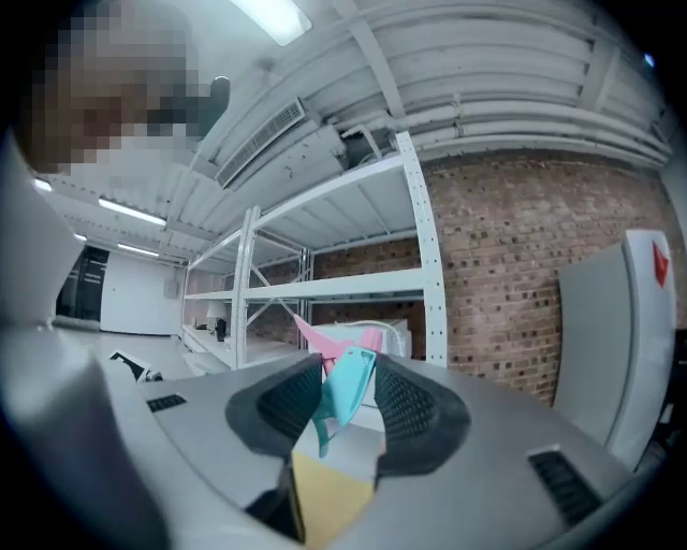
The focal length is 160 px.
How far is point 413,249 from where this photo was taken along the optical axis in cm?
109.2

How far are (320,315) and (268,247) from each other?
74.0 cm

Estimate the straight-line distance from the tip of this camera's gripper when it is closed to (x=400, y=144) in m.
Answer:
0.726

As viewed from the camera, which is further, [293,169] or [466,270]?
[293,169]

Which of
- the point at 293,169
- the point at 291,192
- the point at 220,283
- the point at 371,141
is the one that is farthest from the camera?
the point at 220,283

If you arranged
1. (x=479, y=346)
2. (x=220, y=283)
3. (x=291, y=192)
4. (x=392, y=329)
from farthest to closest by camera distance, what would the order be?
(x=220, y=283), (x=291, y=192), (x=479, y=346), (x=392, y=329)

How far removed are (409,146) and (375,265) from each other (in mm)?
830

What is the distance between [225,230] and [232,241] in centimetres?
273.7

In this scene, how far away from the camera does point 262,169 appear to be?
1261 mm

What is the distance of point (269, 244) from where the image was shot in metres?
1.237

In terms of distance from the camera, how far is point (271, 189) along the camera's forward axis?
1.552m

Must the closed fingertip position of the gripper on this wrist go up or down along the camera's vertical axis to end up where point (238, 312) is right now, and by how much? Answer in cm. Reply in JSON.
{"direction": "down", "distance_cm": 15.8}

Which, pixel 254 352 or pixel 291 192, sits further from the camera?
pixel 291 192

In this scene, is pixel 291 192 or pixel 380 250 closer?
pixel 380 250

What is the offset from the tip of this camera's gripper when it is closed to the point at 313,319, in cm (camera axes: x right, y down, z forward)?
(-27.8, 32.5, 126.2)

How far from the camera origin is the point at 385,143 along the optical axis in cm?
119.6

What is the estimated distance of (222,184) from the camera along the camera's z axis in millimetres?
1376

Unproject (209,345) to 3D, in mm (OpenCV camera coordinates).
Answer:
(-1162, 587, 1072)

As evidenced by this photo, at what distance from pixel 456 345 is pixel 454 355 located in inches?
2.50

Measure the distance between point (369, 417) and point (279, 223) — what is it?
1059 mm

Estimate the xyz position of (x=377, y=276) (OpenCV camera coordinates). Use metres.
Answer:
(0.090, 0.001, 0.469)

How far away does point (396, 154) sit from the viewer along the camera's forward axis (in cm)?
106.3

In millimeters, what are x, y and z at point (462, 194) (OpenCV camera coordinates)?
(850, -599, 971)

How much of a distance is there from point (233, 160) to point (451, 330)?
2307 millimetres

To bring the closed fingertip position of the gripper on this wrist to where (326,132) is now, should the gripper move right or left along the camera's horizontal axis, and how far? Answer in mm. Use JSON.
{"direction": "left", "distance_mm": 140}

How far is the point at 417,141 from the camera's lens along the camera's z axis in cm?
92.5

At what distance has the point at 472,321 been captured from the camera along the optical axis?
835 millimetres
